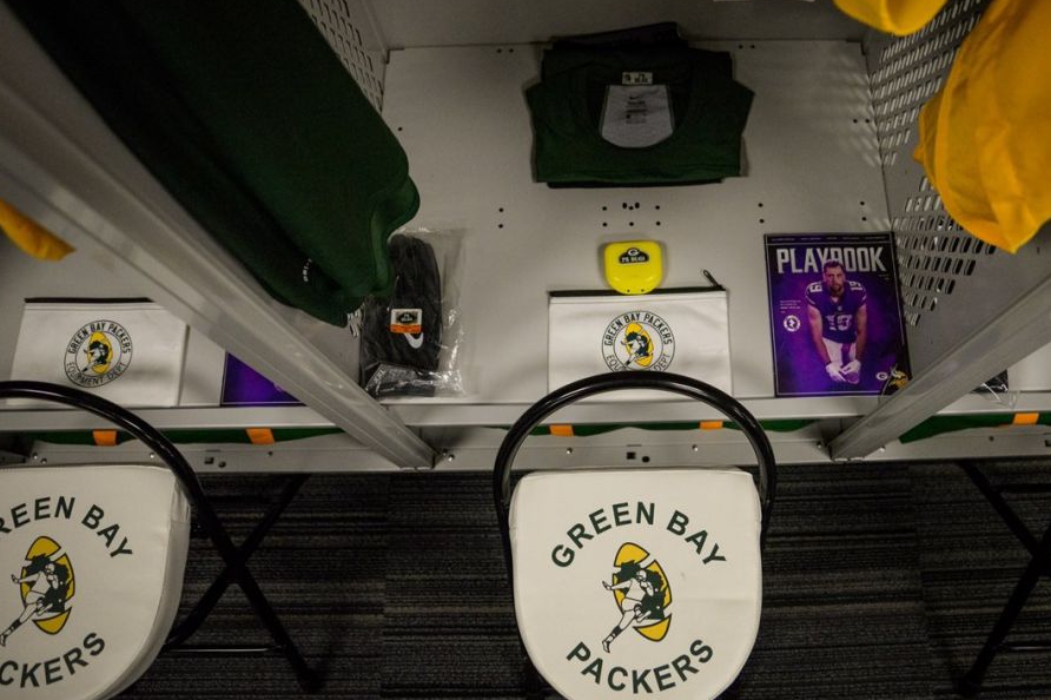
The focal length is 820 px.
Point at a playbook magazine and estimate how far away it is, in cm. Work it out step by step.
Location: (834, 314)
Opposite edges: (817, 235), (854, 394)
Size in pixels = sqrt((854 - 817)^2 + (394 - 235)^2) = 163 px
Actual size ≈ 27.4 cm
Depth = focal length * actual size / size in pixels = 820 * 27.4 / 163 = 137.8 cm
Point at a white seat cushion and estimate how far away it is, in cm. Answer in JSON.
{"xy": [635, 585], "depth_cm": 114.9}
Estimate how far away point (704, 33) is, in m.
1.53
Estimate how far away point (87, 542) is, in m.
1.19
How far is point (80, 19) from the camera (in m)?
0.65
